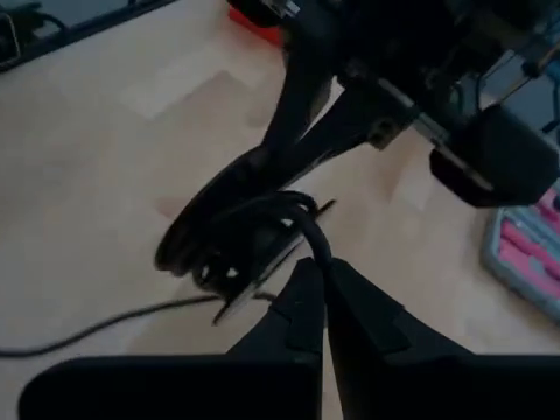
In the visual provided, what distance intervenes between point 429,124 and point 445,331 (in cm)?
28.2

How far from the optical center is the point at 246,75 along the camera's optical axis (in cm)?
47.3

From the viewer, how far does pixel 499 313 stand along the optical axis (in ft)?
1.378

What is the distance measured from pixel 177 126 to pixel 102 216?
0.127m

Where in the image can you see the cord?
(314, 243)

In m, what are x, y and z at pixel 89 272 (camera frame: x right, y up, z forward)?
(-0.138, -0.045, 0.278)

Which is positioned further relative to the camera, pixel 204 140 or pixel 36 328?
pixel 204 140

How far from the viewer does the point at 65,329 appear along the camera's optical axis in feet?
0.832

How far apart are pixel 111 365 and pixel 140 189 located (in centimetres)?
31.5

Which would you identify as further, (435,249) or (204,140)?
(435,249)

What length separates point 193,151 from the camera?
0.375 meters

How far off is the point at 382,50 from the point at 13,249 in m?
0.271

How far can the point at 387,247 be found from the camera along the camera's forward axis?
0.407 meters

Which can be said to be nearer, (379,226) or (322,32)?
(322,32)

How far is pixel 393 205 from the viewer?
1.467 feet

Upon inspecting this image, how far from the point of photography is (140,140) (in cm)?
35.8

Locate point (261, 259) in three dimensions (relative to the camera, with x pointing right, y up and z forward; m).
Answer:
(-0.007, -0.019, 0.149)

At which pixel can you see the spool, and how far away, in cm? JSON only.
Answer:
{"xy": [228, 233], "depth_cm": 14.8}

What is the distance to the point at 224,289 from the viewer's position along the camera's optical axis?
155 mm
